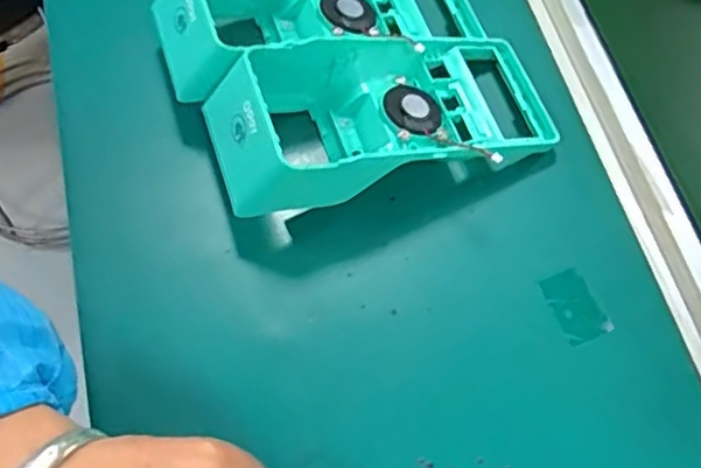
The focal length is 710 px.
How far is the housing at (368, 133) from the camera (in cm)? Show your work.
Opposite edges: (210, 142), (540, 97)
Actual size ≈ 18.5 cm
Size in pixels = √((540 − 210)² + (142 − 97)²) = 333 px
Distance = focal length × actual size / size in pixels = 710 × 18.5 / 333 = 39.4 cm
